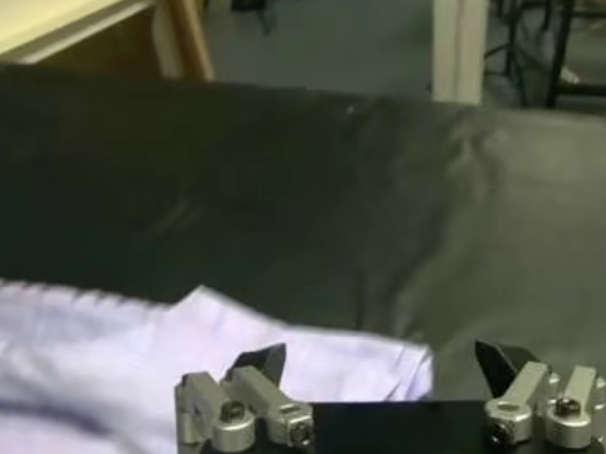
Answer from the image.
(1) For this photo, is pixel (27,82) or the shirt located at (47,388) closer to the camera? Use a full sentence.
Solution: Of the shirt located at (47,388) and pixel (27,82), the one nearer the lens is the shirt located at (47,388).
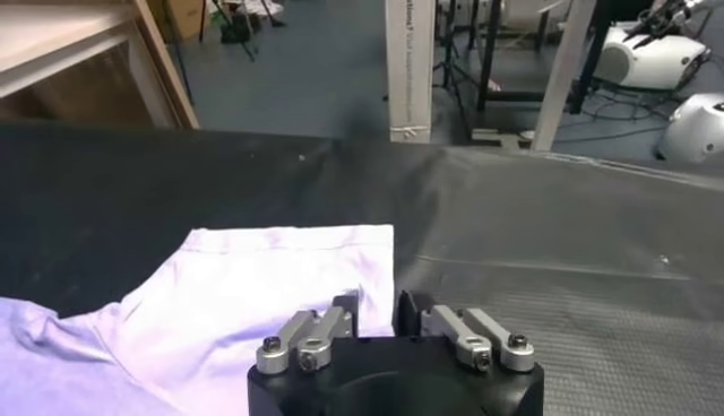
(2) For this photo, is pixel (450,153) or pixel (70,373) closer to the camera? Use a full sentence.
Solution: Of pixel (70,373) and pixel (450,153), the one nearer the lens is pixel (70,373).
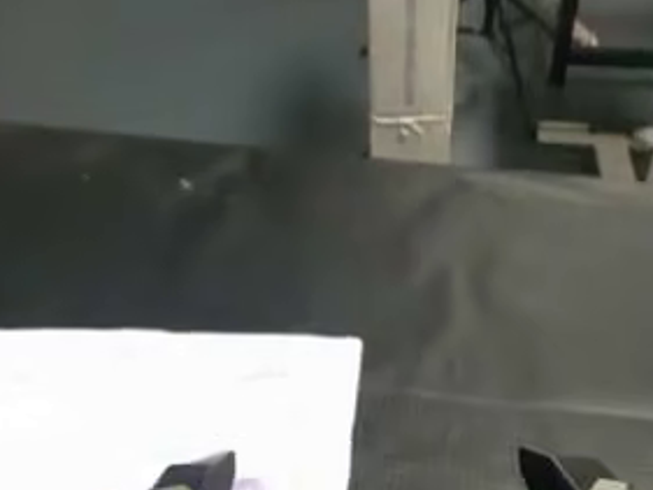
(3) For this photo, is pixel (310,10) or the sleeve located at (154,416) closer to the camera? Use a full sentence.
Solution: Of the sleeve located at (154,416) and pixel (310,10), the one nearer the lens is the sleeve located at (154,416).
